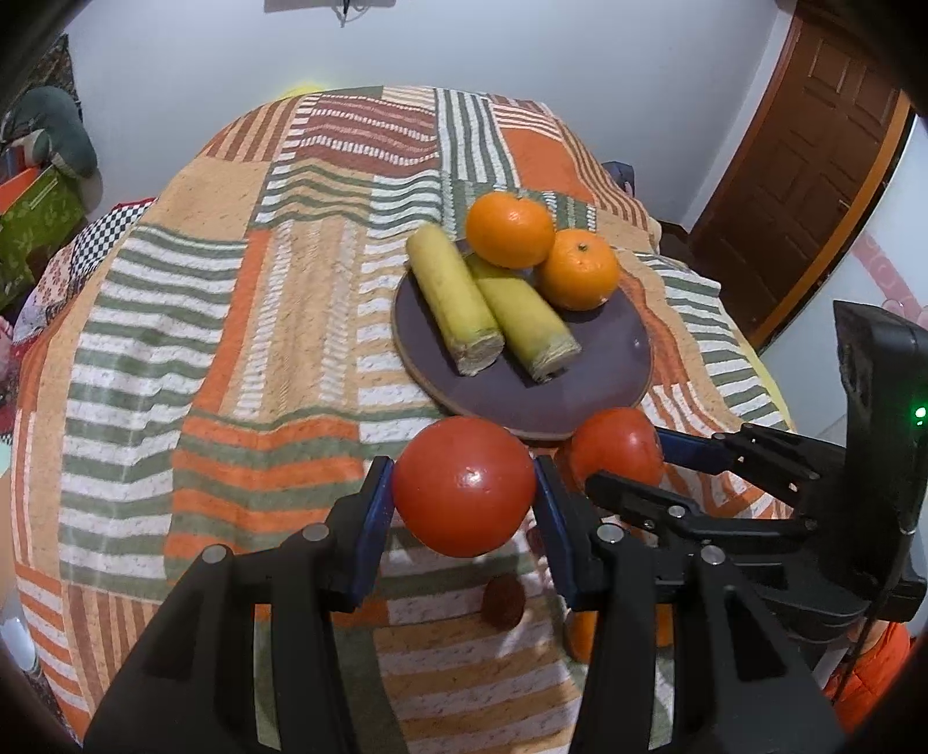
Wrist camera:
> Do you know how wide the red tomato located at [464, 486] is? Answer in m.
0.043 metres
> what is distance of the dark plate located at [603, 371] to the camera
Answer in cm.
24.4 centimetres
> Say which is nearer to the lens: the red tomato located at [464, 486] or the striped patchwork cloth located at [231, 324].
The red tomato
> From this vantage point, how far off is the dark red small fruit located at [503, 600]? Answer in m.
0.135 metres
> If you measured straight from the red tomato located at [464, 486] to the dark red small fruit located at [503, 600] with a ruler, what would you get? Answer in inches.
3.1 inches
